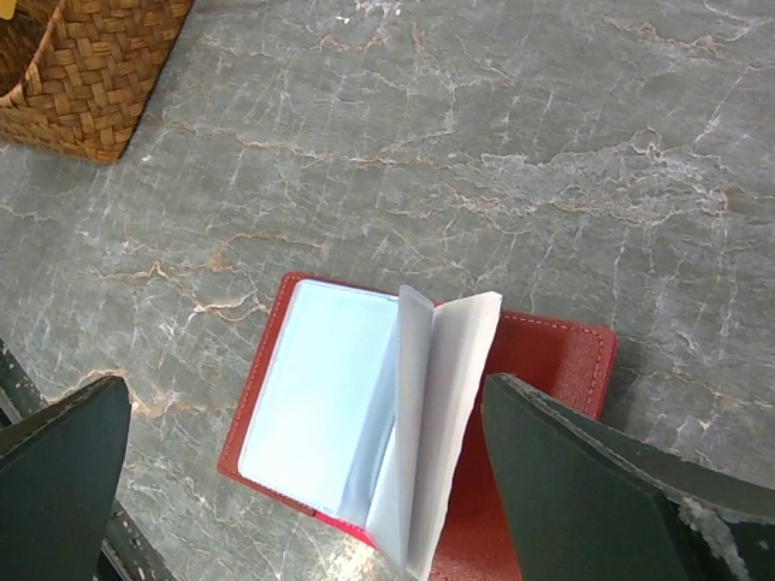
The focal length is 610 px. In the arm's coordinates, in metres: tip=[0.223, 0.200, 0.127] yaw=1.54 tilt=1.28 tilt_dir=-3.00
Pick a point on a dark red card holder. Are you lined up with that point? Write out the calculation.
Dark red card holder: at (554, 364)
Where the gripper would land if it went straight down: (403, 426)
Error right in the image ≈ 0.045 m
Error up in the image ≈ 0.021 m
Image right, in the arm's axes = (cos(yaw), sin(yaw)) = (cos(1.54), sin(1.54)) = (0.031, 1.000)
Image up, in the arm's axes = (-sin(yaw), cos(yaw)) = (-1.000, 0.031)
Move = error right × image right + error up × image up = 0.045 × (0.031, 1.000) + 0.021 × (-1.000, 0.031) = (-0.020, 0.046) m
New position = tip + move = (0.223, 0.200) + (-0.020, 0.046) = (0.203, 0.246) m
Distance to move = √((-0.020)² + 0.046²) = 0.050 m
Lined up (within 0.02 m)? 0.050 ≥ 0.02, so no
